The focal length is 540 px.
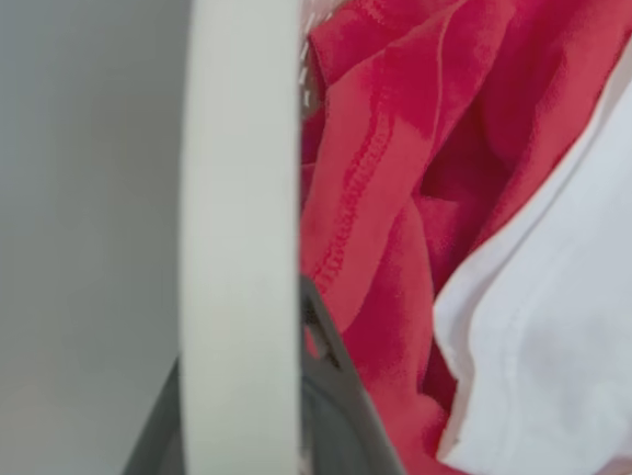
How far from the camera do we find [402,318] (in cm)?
11.6

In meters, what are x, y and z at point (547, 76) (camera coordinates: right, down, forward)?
(0.049, -0.035, 0.124)

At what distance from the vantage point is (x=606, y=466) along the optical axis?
0.499ft

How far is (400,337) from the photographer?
4.55 inches

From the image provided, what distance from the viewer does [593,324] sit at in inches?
5.56

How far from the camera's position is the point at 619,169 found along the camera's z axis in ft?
0.429

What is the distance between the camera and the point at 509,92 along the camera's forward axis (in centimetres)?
12.9

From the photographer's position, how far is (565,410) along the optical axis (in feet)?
0.457

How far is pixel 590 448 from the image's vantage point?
0.141 meters

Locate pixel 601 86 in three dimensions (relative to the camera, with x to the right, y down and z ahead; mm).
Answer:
(62, -33, 126)

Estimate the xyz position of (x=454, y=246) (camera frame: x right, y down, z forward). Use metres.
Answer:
(0.032, 0.002, 0.130)

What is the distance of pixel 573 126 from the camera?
124mm
